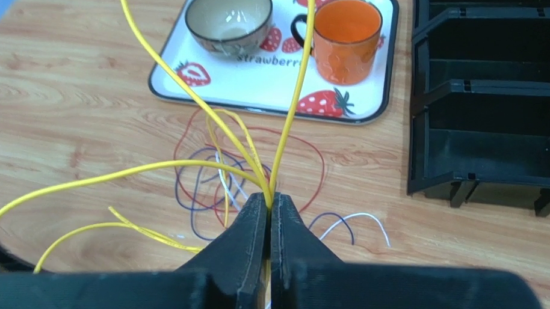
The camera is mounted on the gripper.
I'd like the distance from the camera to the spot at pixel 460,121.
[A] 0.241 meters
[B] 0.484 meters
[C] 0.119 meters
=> [B] 0.484 meters
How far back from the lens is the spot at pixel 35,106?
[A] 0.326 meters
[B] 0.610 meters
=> [B] 0.610 meters
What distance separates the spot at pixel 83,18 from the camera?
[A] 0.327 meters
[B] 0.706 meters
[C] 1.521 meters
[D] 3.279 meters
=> [B] 0.706 meters
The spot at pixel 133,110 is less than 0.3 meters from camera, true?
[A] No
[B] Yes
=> [A] No
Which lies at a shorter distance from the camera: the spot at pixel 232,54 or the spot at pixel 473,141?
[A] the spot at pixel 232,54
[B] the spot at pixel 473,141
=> [B] the spot at pixel 473,141
